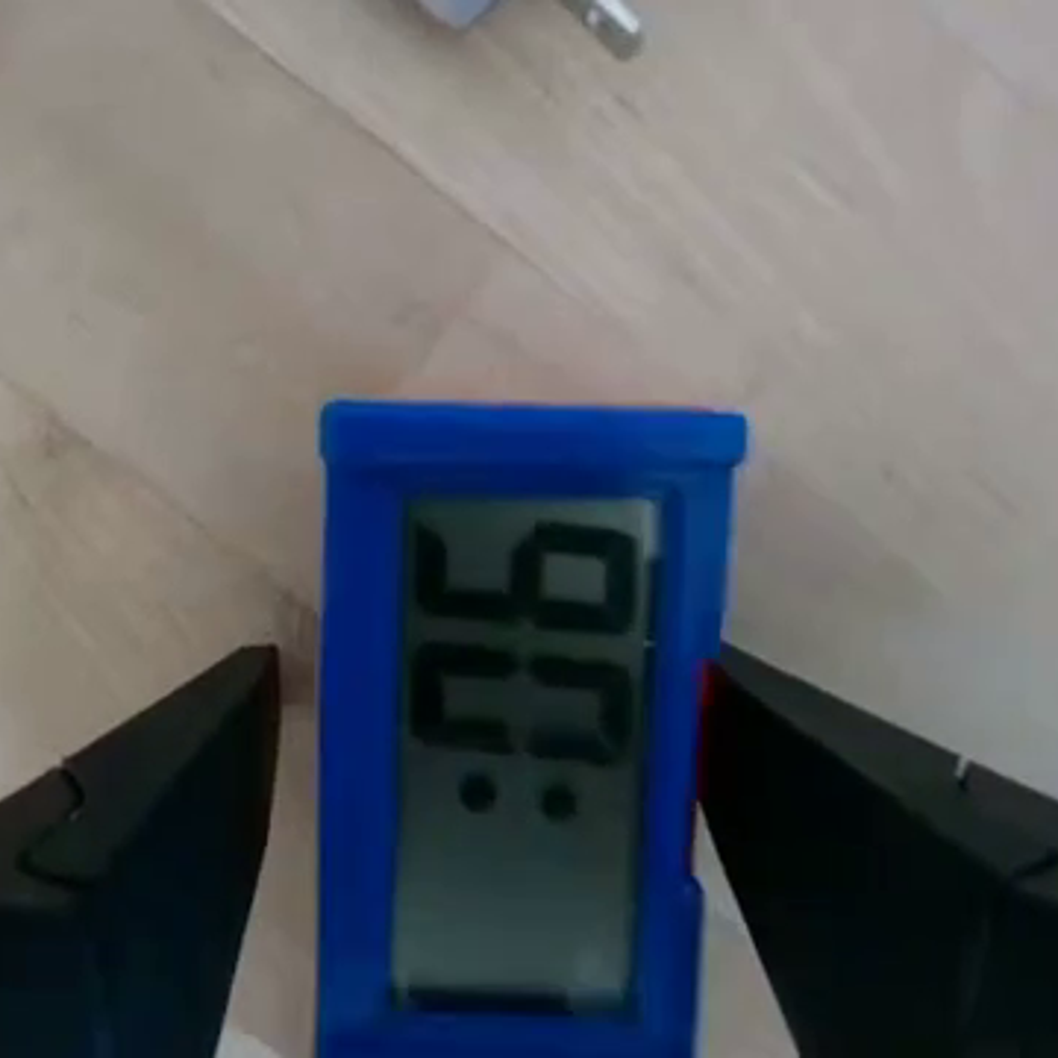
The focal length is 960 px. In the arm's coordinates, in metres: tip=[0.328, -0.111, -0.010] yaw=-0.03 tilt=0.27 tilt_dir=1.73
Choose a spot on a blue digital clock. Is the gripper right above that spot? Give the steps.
Blue digital clock: pixel (533, 721)
Where the gripper would land: (496, 685)
Error right in the picture ≈ 0.003 m
Error up in the picture ≈ 0.001 m
Picture right, in the arm's axes = (cos(yaw), sin(yaw)) = (cos(-0.03), sin(-0.03)) = (1.000, -0.030)
Picture up, in the arm's axes = (-sin(yaw), cos(yaw)) = (0.030, 1.000)
Move = error right · picture right + error up · picture up = 0.003 · (1.000, -0.030) + 0.001 · (0.030, 1.000) = (0.003, 0.001) m
Goal = tip + move = (0.328, -0.111) + (0.003, 0.001) = (0.331, -0.110) m
Length of the move = √(0.003² + 0.001²) = 0.003 m
Lined up (within 0.02 m)? 0.003 < 0.02, so yes
